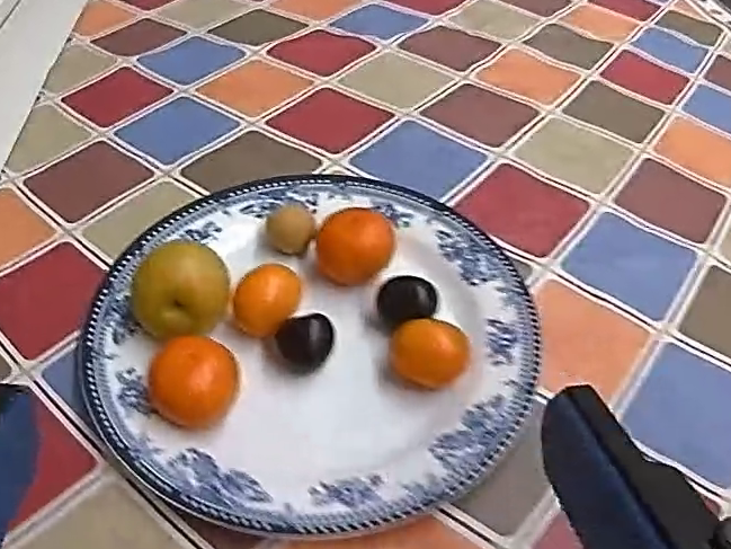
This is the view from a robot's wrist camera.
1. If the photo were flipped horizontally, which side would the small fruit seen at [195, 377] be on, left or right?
right
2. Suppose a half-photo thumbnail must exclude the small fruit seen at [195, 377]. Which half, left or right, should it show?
right
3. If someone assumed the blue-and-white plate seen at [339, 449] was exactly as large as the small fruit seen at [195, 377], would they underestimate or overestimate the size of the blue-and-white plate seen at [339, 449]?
underestimate
